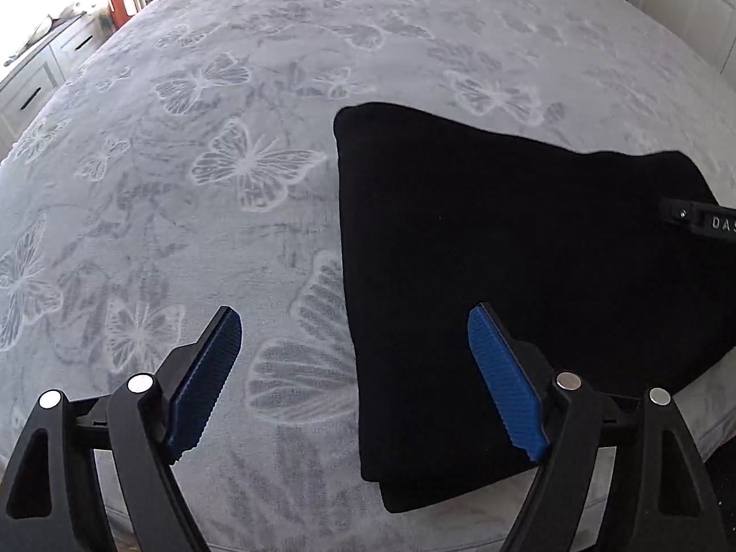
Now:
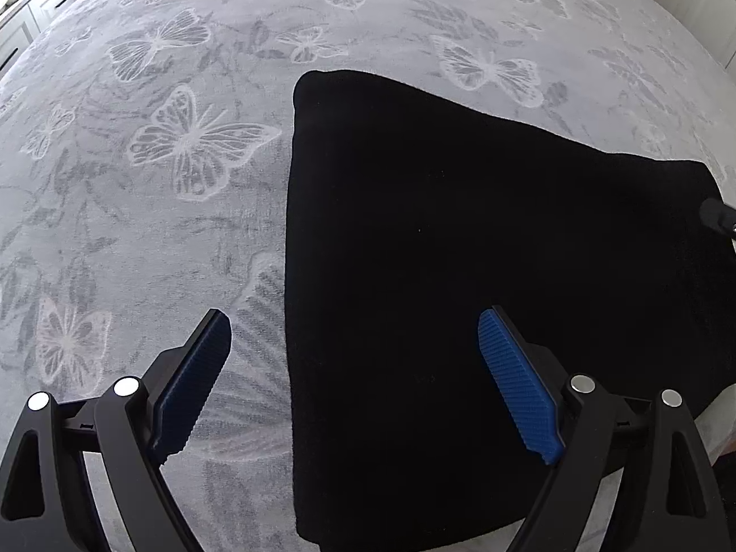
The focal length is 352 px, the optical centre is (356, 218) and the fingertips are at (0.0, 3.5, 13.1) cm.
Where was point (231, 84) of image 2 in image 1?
[279, 117]
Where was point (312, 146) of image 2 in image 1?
[353, 166]
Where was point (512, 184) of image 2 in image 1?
[519, 182]
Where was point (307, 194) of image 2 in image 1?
[352, 203]
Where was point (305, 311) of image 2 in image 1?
[359, 295]
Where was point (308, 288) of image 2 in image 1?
[360, 277]
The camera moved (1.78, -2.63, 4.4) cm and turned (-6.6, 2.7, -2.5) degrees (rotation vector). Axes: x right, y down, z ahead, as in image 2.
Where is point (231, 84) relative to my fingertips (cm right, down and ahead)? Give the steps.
Match in image 1: (279, 117)
Lens distortion: too large to triangulate
Depth by eye ≈ 26.2 cm
Right of the camera ≈ -10.2 cm
Down from the camera ≈ -11.1 cm
From the fingertips = (right, down, depth) − fingertips = (-10.2, -11.1, 26.2) − (0.0, 3.5, 13.1) = (-10.2, -14.6, 13.1) cm
Is that point where the fingertips would close? no
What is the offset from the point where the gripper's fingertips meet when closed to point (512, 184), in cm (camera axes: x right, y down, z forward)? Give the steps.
Match in image 1: (519, 182)
Lens distortion: small
With the camera's turn undone = (519, 182) rotated by (6.6, -2.7, 2.5) degrees = (504, 148)
Parallax in y = 148 − 184 = -36 px
Pixels from centre = 148 − 218 = -70 px
Depth = (focal length × move down − pixels from centre × move ahead) ÷ parallax = (352 × (-2.63) − (-70) × 4.4) ÷ (-36) = (-925.76 − (-308)) ÷ (-36) = -617.76 ÷ (-36) = 17.2 cm
Right of the camera ≈ 8.3 cm
Down from the camera ≈ -1.8 cm
From the fingertips = (right, down, depth) − fingertips = (8.3, -1.8, 17.2) − (0.0, 3.5, 13.1) = (8.3, -5.3, 4.1) cm
Is that point where the fingertips would close? no
